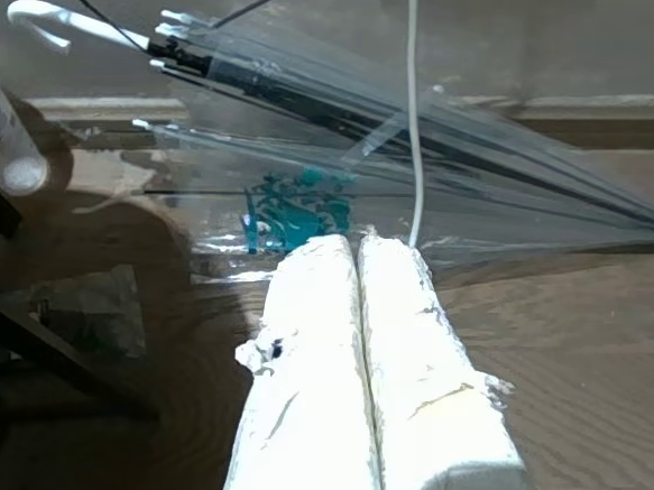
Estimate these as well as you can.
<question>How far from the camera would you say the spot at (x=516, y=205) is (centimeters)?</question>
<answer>70.1cm</answer>
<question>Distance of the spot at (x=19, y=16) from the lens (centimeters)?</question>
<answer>61.5cm</answer>
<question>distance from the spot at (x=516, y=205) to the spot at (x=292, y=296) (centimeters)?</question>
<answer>62.9cm</answer>
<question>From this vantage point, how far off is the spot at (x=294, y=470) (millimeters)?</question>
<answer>74mm</answer>
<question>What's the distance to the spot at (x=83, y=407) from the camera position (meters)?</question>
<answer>0.699m</answer>
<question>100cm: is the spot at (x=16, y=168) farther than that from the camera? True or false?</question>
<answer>false</answer>
